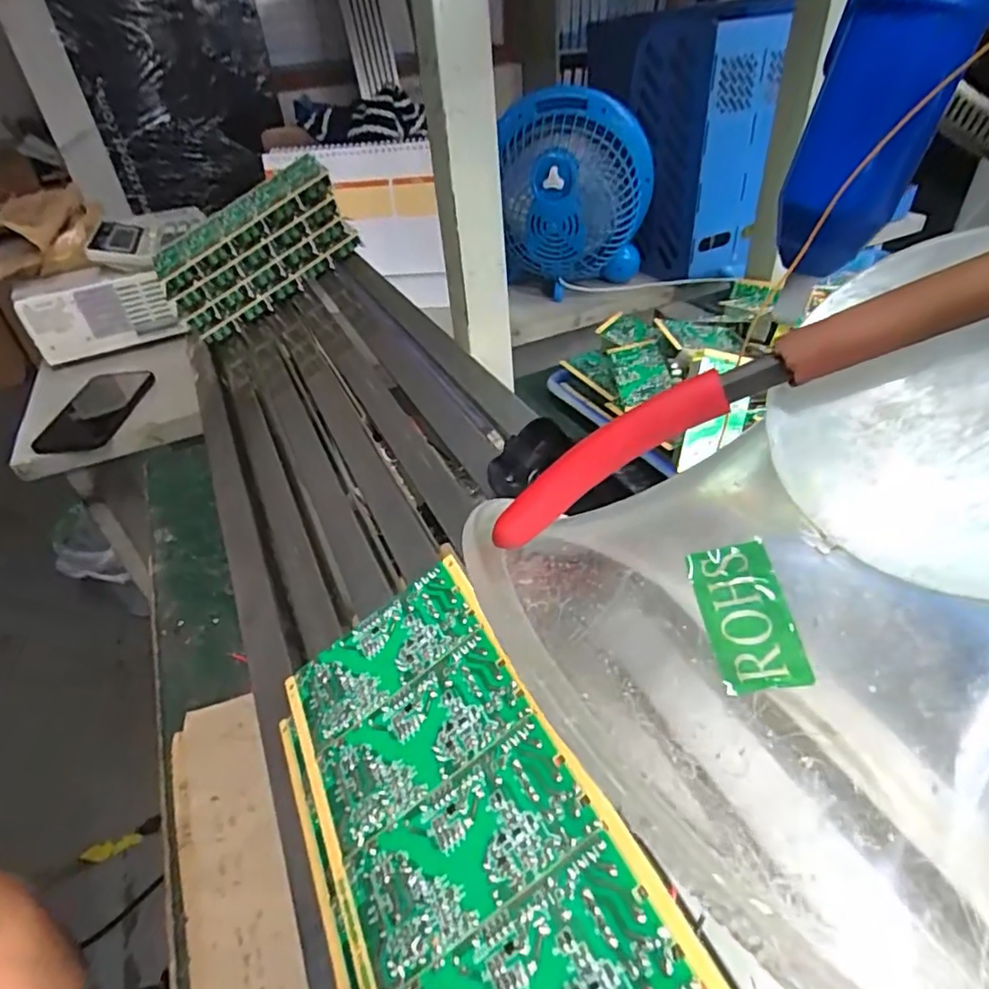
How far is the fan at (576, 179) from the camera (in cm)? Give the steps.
Endpoints: (559, 85), (559, 299)
Physical size ≈ 28.3 cm
Size in the image = 299 − 85 = 214 px
Focal length ≈ 590 px
Depth = focal length × physical size ÷ size in the image = 590 × 28.3 ÷ 214 = 78.0 cm
